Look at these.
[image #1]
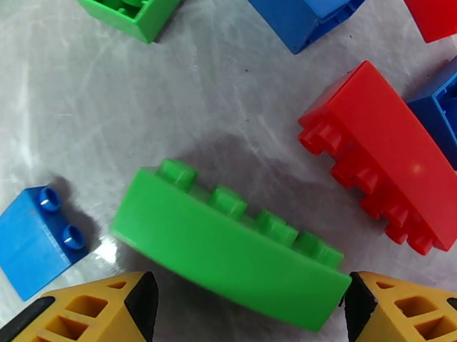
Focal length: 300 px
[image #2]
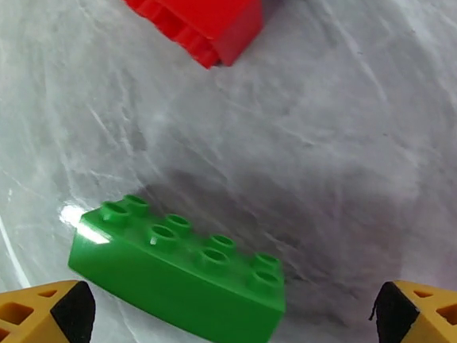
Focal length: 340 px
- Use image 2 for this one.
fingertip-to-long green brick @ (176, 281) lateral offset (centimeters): 1.7 to the left
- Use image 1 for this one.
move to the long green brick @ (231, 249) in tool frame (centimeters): 0.7 to the left, 2.8 up and 0.6 back
